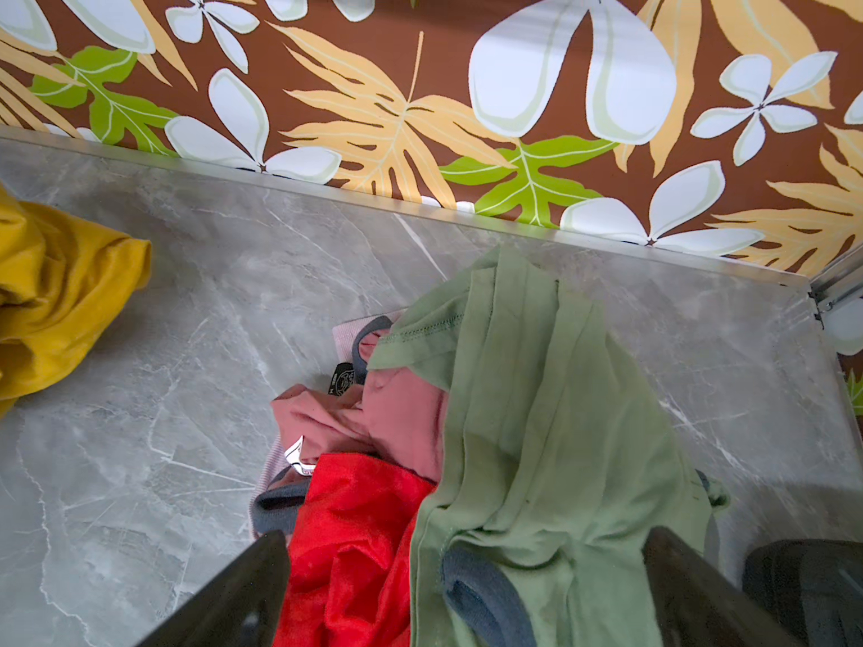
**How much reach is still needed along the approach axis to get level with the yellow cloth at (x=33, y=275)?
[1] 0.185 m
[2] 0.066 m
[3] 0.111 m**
1

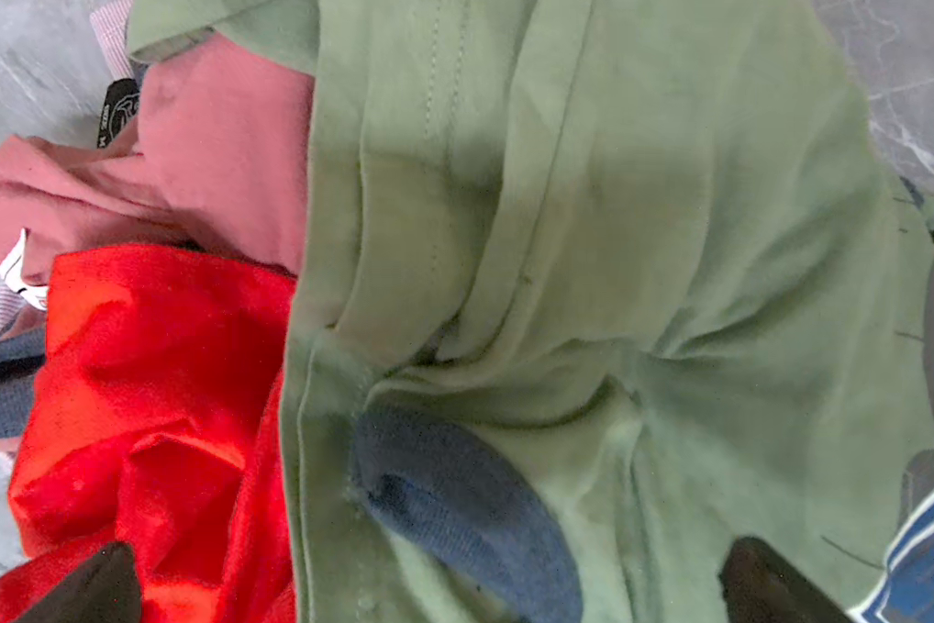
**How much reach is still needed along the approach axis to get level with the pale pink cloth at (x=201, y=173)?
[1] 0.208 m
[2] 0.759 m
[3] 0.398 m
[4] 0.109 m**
4

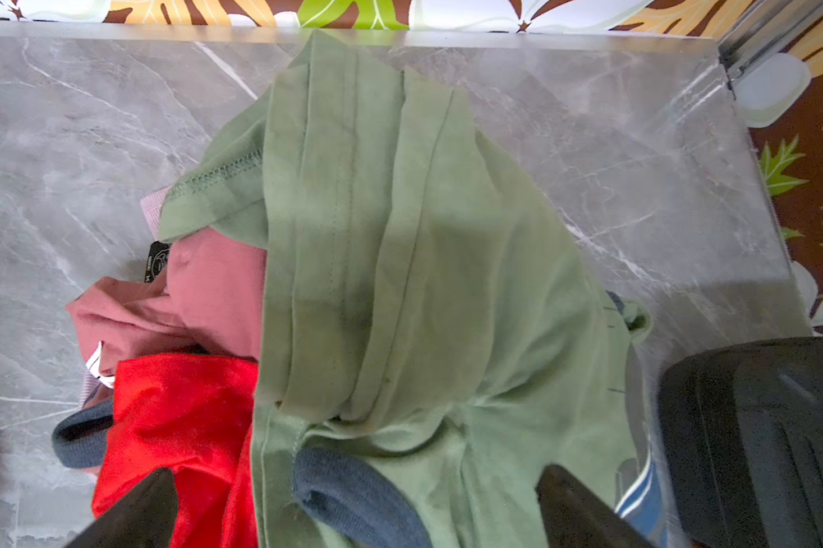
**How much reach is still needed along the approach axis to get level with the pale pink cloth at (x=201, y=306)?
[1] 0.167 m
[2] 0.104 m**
2

